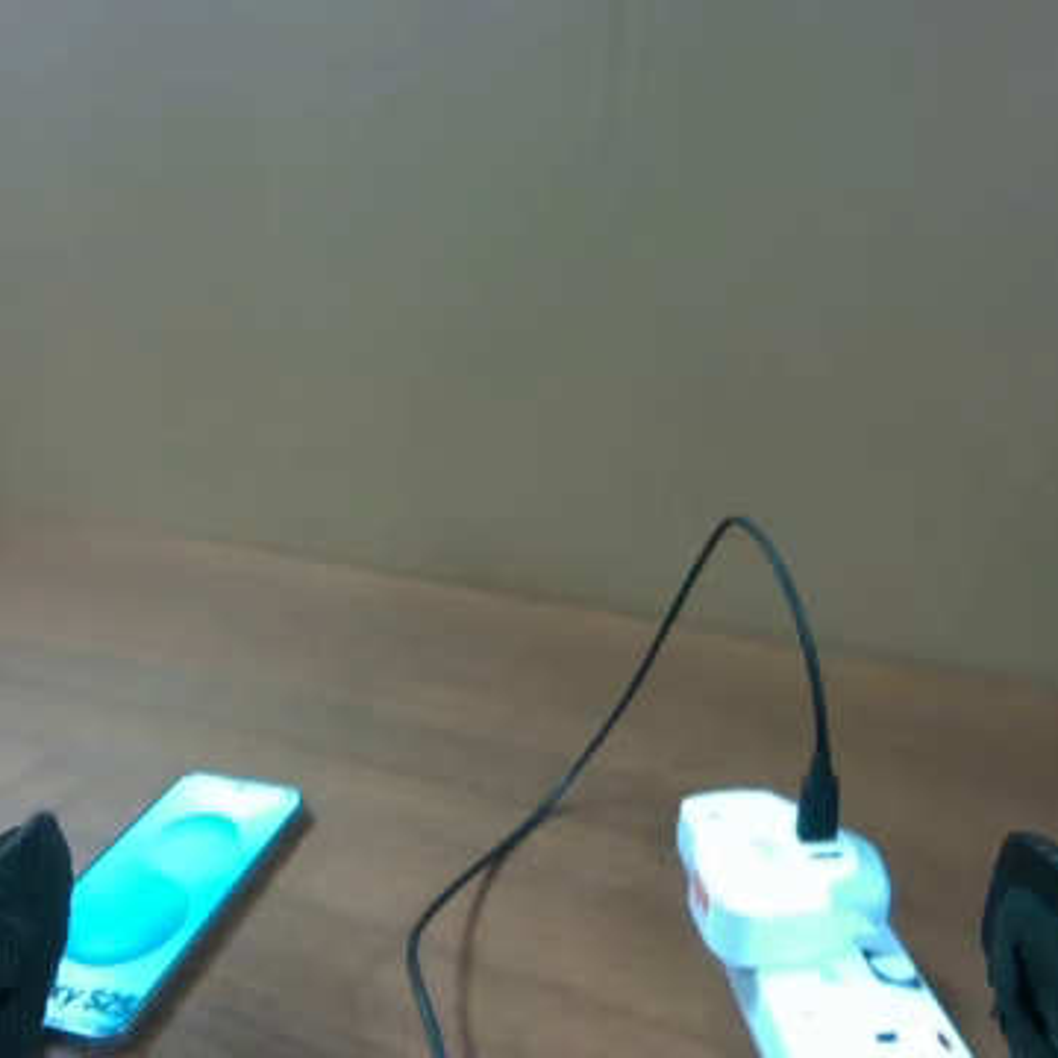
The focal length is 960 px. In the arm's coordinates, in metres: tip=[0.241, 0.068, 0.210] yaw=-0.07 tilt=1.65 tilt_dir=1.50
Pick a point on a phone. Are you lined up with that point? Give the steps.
Phone: at (157, 891)
Spot straight below the gripper: below the image
Error right in the image ≈ -0.149 m
Error up in the image ≈ 0.241 m
Image right, in the arm's axes = (cos(yaw), sin(yaw)) = (cos(-0.07), sin(-0.07)) = (0.998, -0.070)
Image up, in the arm's axes = (-sin(yaw), cos(yaw)) = (0.070, 0.998)
Move = error right · image right + error up · image up = -0.149 · (0.998, -0.070) + 0.241 · (0.070, 0.998) = (-0.132, 0.251) m
Goal = tip + move = (0.241, 0.068) + (-0.132, 0.251) = (0.109, 0.319) m
Length of the move = √((-0.132)² + 0.251²) = 0.284 m
Lined up (within 0.02 m)? 0.284 ≥ 0.02, so no
